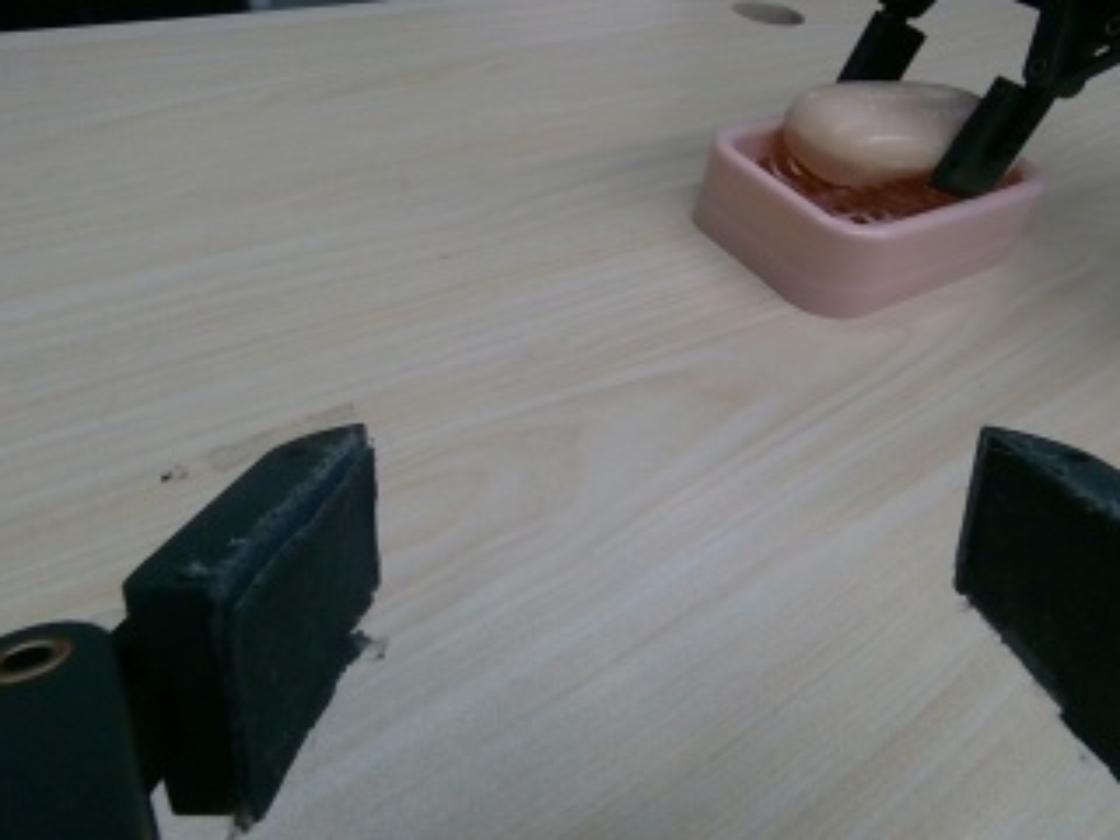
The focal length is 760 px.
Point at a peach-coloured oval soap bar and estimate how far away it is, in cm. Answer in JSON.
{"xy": [866, 131], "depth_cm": 27.0}
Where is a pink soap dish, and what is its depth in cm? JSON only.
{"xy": [845, 260], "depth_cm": 25.6}
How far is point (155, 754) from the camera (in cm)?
6.5
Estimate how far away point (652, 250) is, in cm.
28.9
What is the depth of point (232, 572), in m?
0.064
